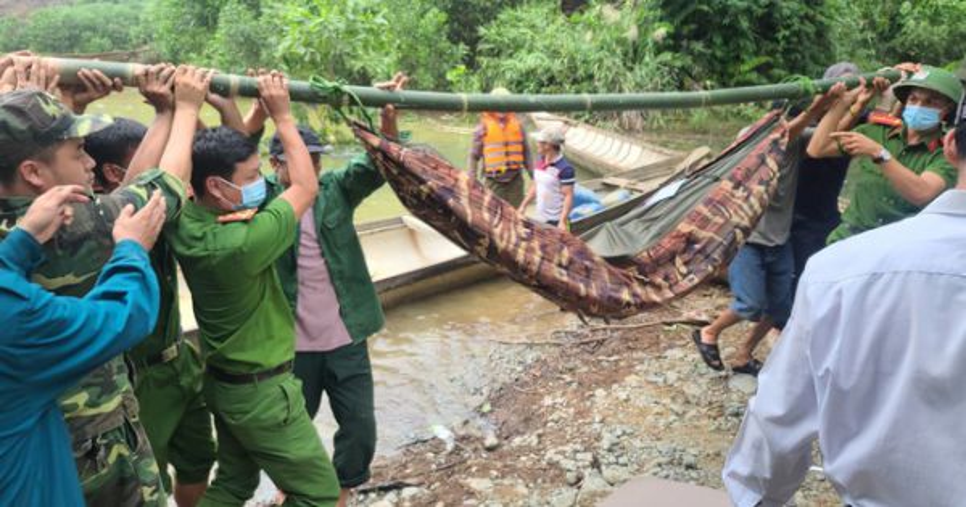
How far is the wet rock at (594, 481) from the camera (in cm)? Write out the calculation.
Edge pixels: (580, 485), (611, 486)
True span ≈ 13.0 cm
Span in the image = sqrt((611 - 580)^2 + (486 - 485)^2) = 31 px
Focal length ≈ 720 px
Distance from the camera = focal length * true span / span in the image = 720 * 13.0 / 31 = 301.9 cm
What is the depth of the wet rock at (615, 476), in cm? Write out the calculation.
Edge pixels: (602, 475), (631, 473)
True span ≈ 12.4 cm
Span in the image = sqrt((631 - 602)^2 + (475 - 473)^2) = 29 px
Distance from the camera = focal length * true span / span in the image = 720 * 12.4 / 29 = 307.9 cm
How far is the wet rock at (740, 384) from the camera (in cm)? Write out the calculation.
Edge pixels: (727, 384), (756, 384)
True span ≈ 15.2 cm
Span in the image = 756 - 727 = 29 px
Distance from the camera = focal length * true span / span in the image = 720 * 15.2 / 29 = 377.4 cm
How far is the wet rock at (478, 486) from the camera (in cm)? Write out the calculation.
Edge pixels: (464, 482), (493, 484)
True span ≈ 12.9 cm
Span in the image = sqrt((493 - 464)^2 + (484 - 482)^2) = 29 px
Distance from the camera = focal length * true span / span in the image = 720 * 12.9 / 29 = 320.3 cm
